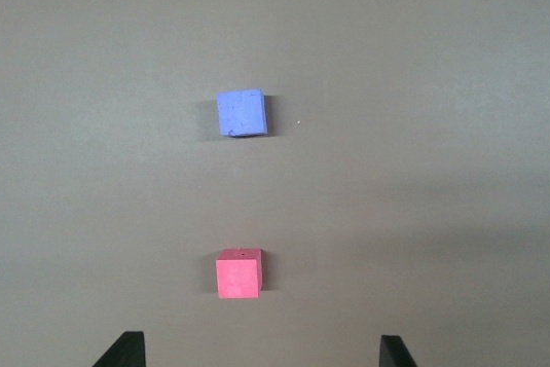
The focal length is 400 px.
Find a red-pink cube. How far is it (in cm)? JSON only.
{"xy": [239, 272], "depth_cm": 58.7}
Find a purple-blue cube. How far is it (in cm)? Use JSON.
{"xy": [243, 112], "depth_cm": 55.0}
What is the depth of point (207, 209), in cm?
63.3
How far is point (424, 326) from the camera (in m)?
0.652
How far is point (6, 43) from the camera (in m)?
0.601
